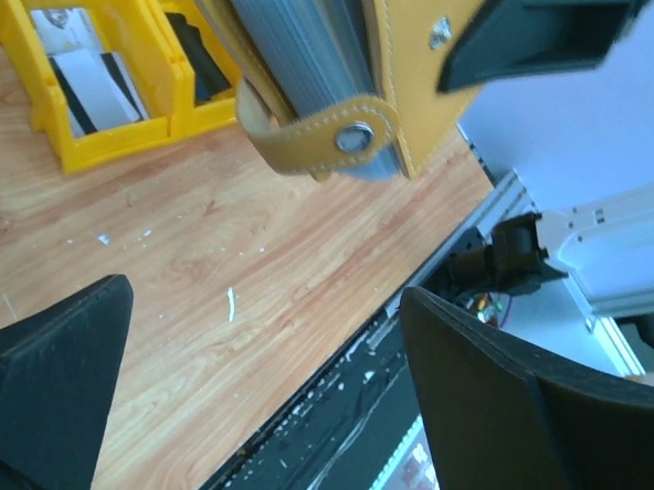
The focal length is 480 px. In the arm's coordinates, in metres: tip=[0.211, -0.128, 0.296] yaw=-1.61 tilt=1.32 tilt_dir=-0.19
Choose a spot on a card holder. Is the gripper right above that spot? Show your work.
Card holder: pixel (404, 60)
Spot straight below the gripper: (81, 373)
Error right in the picture ≈ 0.006 m
Error up in the picture ≈ 0.046 m
Picture right, in the arm's axes = (cos(yaw), sin(yaw)) = (cos(-1.61), sin(-1.61)) = (-0.039, -0.999)
Picture up, in the arm's axes = (-sin(yaw), cos(yaw)) = (0.999, -0.039)
Move = error right × picture right + error up × picture up = 0.006 × (-0.039, -0.999) + 0.046 × (0.999, -0.039) = (0.046, -0.008) m
Target = tip + move = (0.211, -0.128) + (0.046, -0.008) = (0.257, -0.136) m
Length of the move = √(0.046² + (-0.008)²) = 0.047 m
Lined up (within 0.02 m)? 0.047 ≥ 0.02, so no
